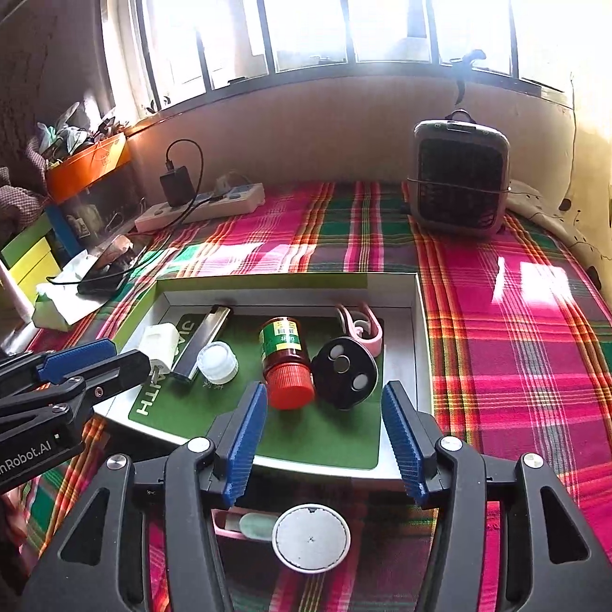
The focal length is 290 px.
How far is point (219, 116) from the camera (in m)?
0.44
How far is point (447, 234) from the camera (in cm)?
31.3
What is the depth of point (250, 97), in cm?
40.5
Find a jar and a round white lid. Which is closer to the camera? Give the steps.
Jar: at (283, 358), depth ≈ 17.3 cm
Round white lid: at (311, 537), depth ≈ 9.9 cm
Comparison: 9.9 < 17.3
Answer: round white lid
